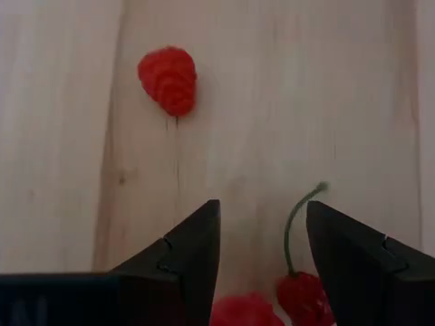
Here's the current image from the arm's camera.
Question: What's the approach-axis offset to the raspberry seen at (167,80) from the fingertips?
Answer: Around 26 millimeters to go.

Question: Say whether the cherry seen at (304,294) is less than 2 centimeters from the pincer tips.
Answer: Nope.

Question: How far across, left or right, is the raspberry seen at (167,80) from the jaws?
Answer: 38 millimeters to the left to line up with the raspberry seen at (167,80).

